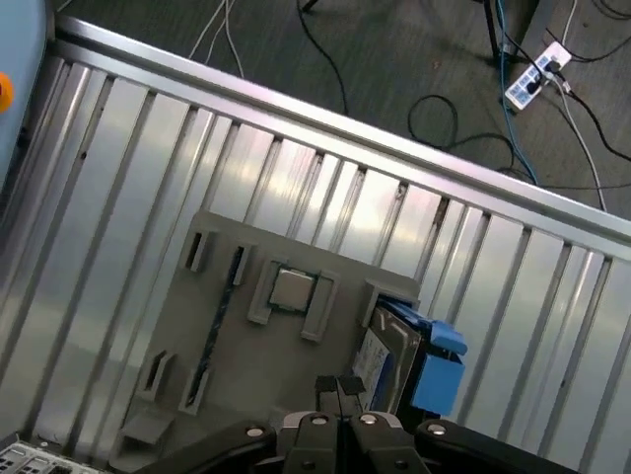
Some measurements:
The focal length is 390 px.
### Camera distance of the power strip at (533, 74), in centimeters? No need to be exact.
119 centimeters

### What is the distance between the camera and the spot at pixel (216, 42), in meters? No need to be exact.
1.20 meters

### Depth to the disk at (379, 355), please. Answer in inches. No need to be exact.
10 inches

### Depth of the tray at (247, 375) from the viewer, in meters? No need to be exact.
0.34 meters

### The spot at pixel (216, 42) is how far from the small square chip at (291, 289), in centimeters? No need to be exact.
112 centimeters

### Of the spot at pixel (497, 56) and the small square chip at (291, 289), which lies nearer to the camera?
the small square chip at (291, 289)

